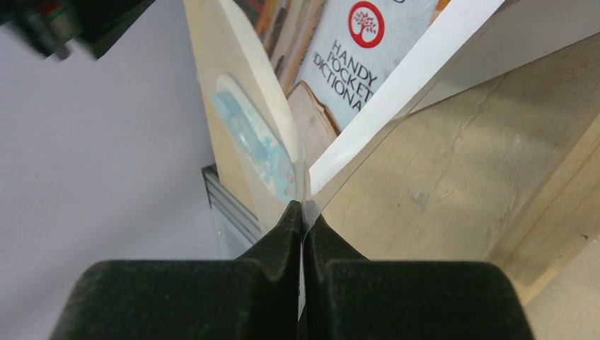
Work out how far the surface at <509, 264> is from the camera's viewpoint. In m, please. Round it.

roughly 0.18 m

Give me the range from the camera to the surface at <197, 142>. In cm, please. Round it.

roughly 52 cm

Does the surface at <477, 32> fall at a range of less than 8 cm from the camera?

no

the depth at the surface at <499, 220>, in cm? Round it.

roughly 17 cm

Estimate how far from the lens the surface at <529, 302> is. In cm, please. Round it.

roughly 18 cm

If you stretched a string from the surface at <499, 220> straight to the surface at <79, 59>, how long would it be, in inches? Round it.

roughly 18 in

